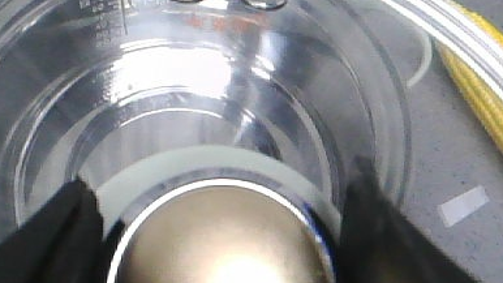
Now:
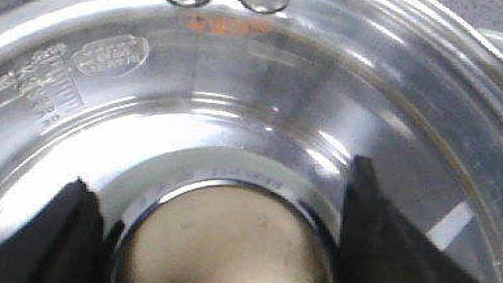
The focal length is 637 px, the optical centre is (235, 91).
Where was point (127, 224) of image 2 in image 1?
moved
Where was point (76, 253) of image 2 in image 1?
on the gripper
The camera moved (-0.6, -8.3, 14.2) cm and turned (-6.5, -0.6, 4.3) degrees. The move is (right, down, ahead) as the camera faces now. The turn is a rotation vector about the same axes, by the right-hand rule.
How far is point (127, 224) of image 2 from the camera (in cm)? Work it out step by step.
Match in image 1: it moved, so can't triangulate
Depth ≈ 11.1 cm
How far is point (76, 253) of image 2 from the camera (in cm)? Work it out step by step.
Match in image 1: it moves with the camera, so can't triangulate
Depth ≈ 10.1 cm
